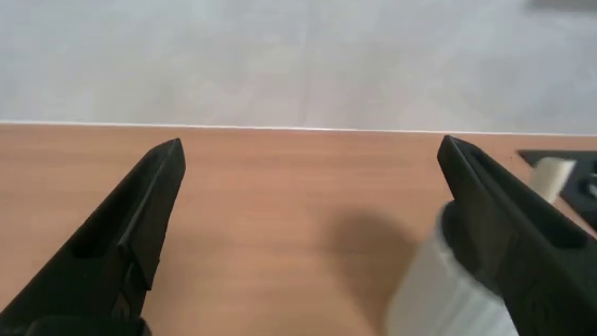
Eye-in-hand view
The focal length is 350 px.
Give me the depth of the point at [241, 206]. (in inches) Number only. 24.4
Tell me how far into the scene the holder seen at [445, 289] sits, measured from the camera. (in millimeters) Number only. 333
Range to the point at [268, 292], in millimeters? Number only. 498
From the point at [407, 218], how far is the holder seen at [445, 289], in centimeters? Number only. 33.0
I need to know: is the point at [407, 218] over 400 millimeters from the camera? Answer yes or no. Yes.
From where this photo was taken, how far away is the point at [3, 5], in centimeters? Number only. 59.4
